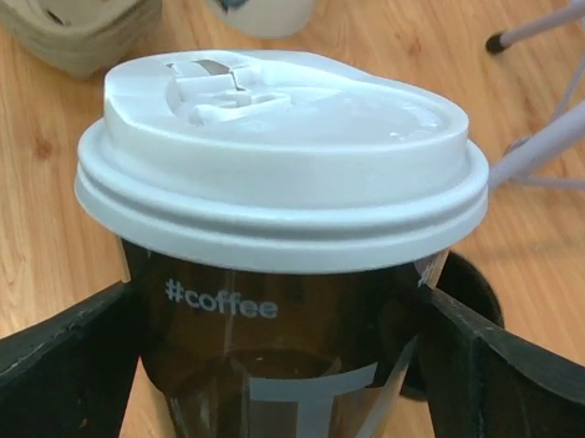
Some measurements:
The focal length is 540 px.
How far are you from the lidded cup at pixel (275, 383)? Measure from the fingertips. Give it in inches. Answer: roughly 1.5in
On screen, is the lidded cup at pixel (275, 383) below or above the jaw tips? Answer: below
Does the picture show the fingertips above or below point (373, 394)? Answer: above
